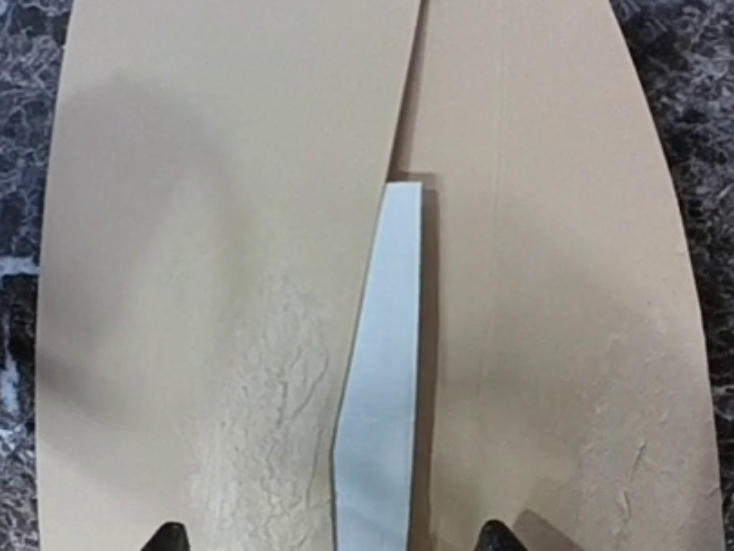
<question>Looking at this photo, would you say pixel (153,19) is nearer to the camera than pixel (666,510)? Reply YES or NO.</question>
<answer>NO.</answer>
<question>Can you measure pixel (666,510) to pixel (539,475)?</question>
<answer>Close to 2.7 centimetres.</answer>
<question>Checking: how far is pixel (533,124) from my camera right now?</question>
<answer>I'd say 11.3 centimetres.</answer>
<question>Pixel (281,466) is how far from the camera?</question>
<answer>The depth is 12.3 centimetres.</answer>
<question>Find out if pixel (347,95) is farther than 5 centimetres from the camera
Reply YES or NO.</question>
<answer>YES.</answer>
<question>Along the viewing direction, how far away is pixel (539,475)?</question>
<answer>Roughly 11.1 centimetres.</answer>
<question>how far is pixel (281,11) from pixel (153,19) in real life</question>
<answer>It comes to 3.5 centimetres.</answer>
